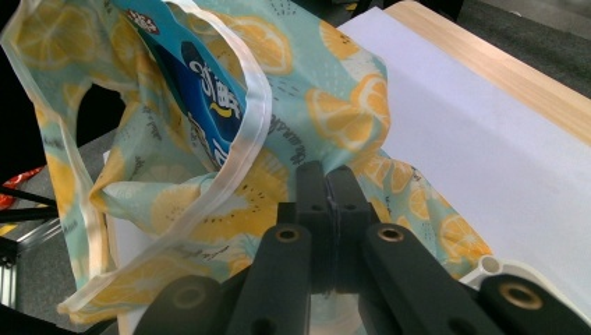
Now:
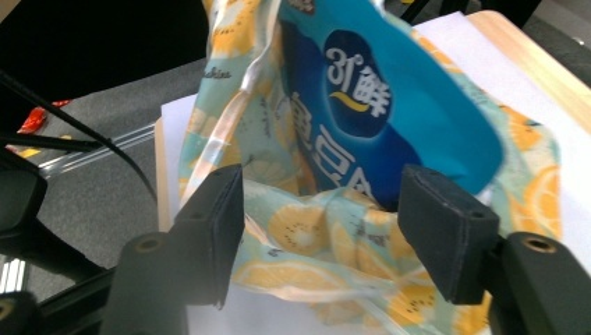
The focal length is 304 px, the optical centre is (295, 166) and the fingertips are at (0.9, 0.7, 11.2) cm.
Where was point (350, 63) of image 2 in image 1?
[206, 72]
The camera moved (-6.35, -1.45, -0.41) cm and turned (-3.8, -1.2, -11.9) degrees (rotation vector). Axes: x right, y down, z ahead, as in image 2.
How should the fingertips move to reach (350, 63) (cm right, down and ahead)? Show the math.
Same point in image 1: (206, 72)
Lens distortion: small
Without the rotation = (206, 72) rotated by (3.8, 1.2, 11.9) degrees = (234, 34)
Shift in x = 234 − 350 = -116 px
Pixels from centre = 234 − 295 = -61 px
Depth = (focal length × move right − pixels from centre × move ahead) ÷ shift = (304 × (-6.35) − (-61) × (-0.41)) ÷ (-116) = (-1930.4 − 25.01) ÷ (-116) = -1955.41 ÷ (-116) = 16.9 cm
Right of the camera = (x − centre x) × depth ÷ focal length = (350 − 295) × 16.9 ÷ 304 = 3.1 cm
Down from the camera = (y − centre y) × depth ÷ focal length = (63 − 166) × 16.9 ÷ 304 = -5.7 cm
From the fingertips = (right, down, depth) − fingertips = (3.1, -5.7, 16.9) − (0.9, 0.7, 11.2) = (2.2, -6.4, 5.7) cm
Between the fingers? no
